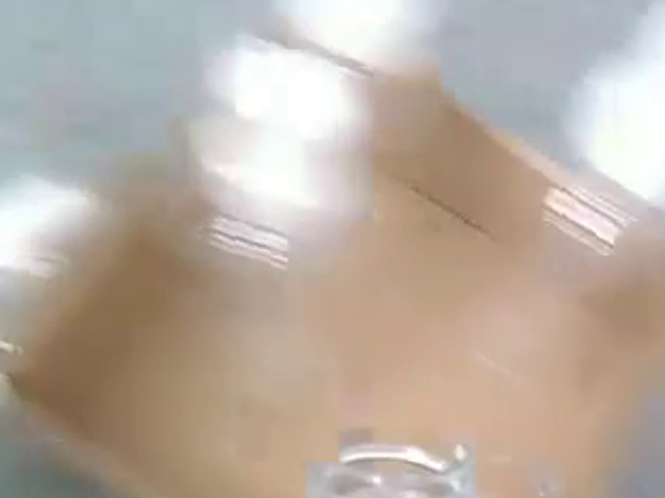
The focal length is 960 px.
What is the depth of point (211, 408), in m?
0.327
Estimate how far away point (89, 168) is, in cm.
35.6
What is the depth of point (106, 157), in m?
0.360
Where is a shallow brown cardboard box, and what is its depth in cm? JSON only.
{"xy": [466, 318], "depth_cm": 36.4}
